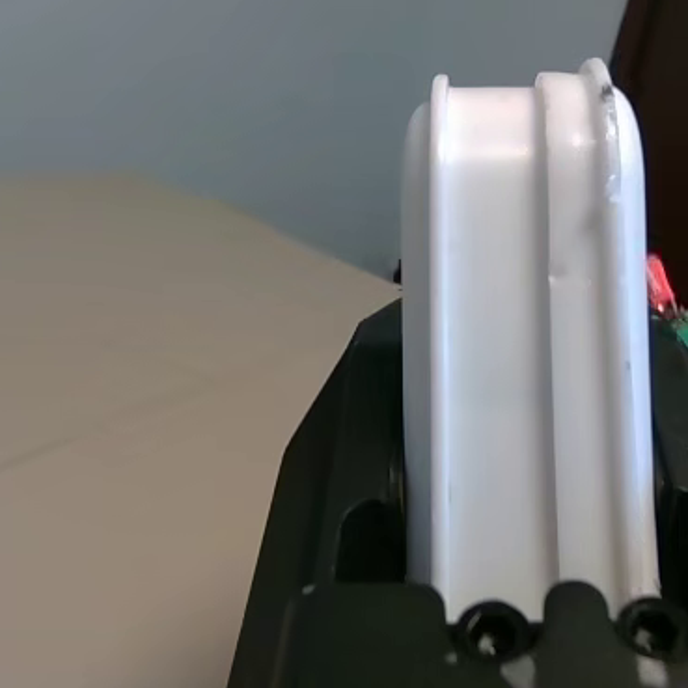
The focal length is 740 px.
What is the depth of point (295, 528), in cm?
7.7
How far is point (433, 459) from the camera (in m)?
0.082
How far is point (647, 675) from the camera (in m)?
0.060
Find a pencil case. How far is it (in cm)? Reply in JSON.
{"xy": [532, 345], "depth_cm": 8.4}
